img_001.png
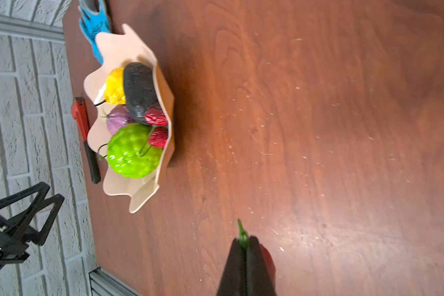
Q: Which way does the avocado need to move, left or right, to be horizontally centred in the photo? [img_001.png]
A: right
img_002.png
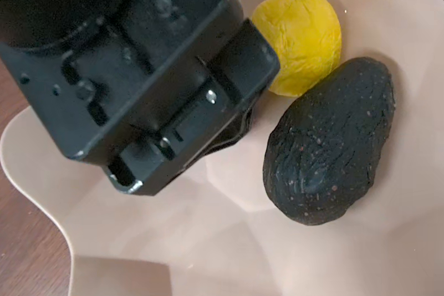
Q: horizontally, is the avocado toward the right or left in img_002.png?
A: right
